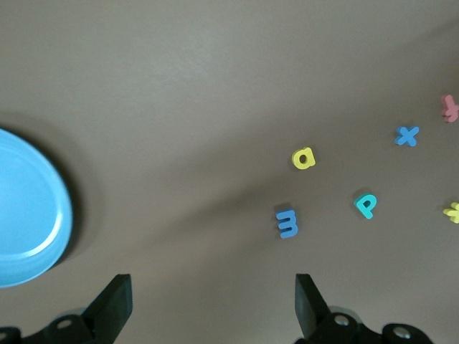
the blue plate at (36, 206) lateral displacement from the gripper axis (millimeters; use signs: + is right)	-222
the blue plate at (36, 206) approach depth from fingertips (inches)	6.5
